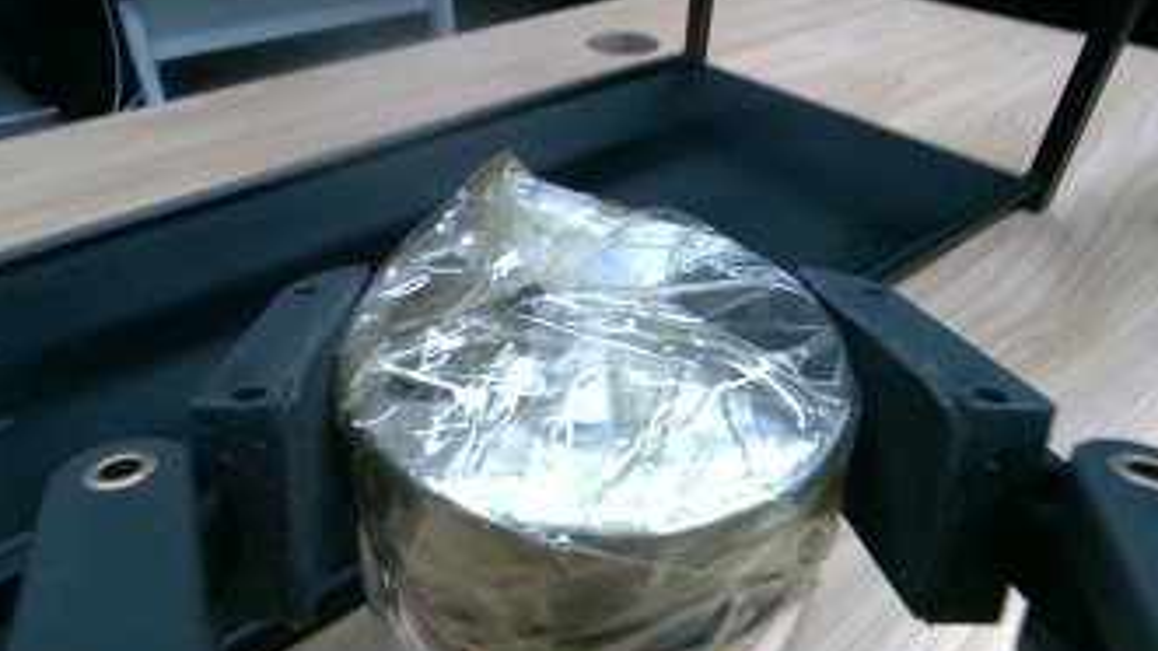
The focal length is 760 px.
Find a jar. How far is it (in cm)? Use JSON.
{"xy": [599, 439], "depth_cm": 7.1}
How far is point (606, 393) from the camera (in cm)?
7.5
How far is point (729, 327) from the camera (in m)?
0.084
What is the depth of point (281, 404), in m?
0.071
